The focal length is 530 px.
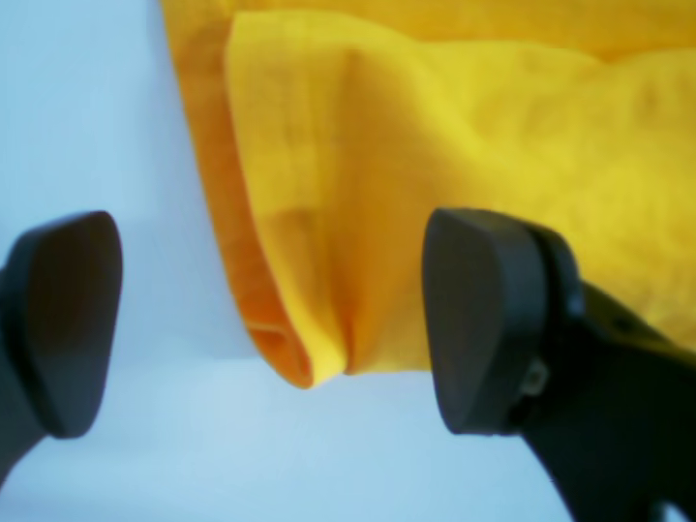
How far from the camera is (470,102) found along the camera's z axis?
0.155 metres

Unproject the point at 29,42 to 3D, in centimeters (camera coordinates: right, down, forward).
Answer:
(-10.3, -7.1, 16.1)

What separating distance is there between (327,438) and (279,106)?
11.2cm

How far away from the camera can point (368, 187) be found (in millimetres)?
158

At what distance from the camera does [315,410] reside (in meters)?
0.181

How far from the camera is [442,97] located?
0.153m

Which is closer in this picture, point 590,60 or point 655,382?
point 655,382

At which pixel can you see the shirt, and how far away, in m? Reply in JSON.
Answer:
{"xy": [324, 310], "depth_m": 0.165}

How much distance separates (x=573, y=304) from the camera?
7.7cm

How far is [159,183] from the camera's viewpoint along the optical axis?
0.167 meters

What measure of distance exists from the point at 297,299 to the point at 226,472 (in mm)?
78

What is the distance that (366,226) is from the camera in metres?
0.159

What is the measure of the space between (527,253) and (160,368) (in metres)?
0.144

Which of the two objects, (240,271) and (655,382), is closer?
(655,382)

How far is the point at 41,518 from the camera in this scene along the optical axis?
20.2 cm

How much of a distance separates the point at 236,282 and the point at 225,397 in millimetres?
44

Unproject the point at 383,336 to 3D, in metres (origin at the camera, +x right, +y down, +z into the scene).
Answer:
(0.010, 0.023, 0.159)
